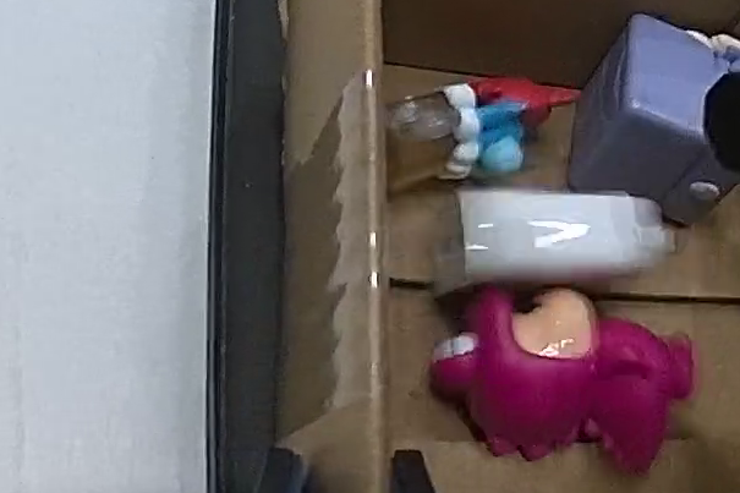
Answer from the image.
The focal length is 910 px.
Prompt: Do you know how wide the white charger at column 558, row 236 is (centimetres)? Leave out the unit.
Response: 2.4

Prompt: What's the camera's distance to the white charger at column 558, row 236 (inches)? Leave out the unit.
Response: 8.7

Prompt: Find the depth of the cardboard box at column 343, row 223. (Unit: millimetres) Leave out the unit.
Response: 155

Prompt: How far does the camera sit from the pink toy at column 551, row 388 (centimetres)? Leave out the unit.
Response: 21.3

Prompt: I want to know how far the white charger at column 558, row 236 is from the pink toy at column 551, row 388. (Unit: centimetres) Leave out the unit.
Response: 3.7

